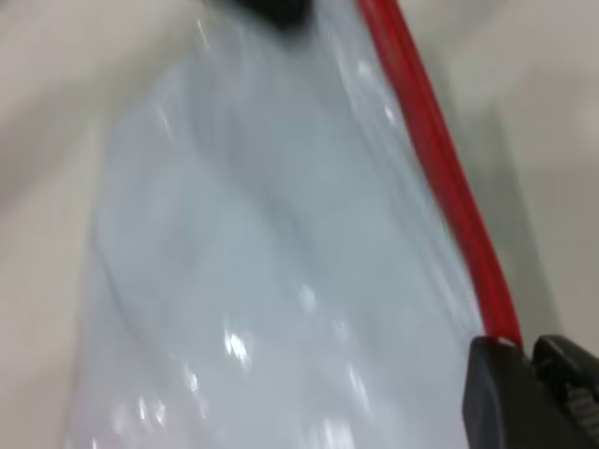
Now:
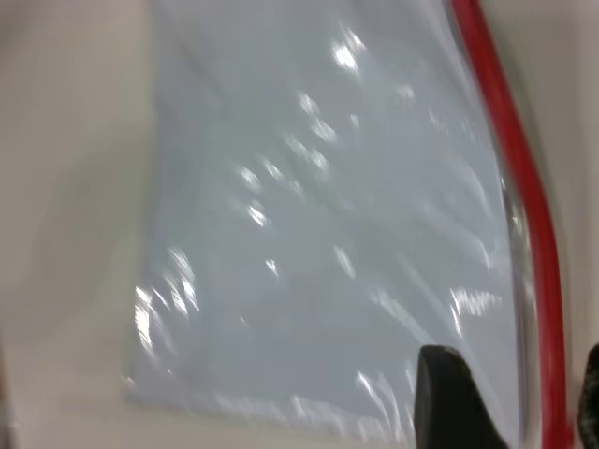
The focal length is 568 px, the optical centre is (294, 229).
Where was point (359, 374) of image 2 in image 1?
out of view
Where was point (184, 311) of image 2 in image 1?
out of view
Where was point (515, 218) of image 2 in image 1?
out of view
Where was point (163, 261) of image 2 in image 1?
out of view
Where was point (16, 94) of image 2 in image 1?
out of view
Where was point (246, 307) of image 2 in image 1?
out of view
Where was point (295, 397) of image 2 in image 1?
out of view
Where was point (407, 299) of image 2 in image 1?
out of view
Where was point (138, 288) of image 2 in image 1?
out of view
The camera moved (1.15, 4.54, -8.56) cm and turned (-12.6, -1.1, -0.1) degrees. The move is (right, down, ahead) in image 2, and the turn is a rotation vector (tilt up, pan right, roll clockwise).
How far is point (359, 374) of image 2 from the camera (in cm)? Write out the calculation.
Match in image 1: out of view, so can't triangulate
Depth by eye ≈ 25.5 cm
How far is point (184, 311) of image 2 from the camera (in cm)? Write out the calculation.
Match in image 1: out of view, so can't triangulate
Depth by eye ≈ 31.0 cm
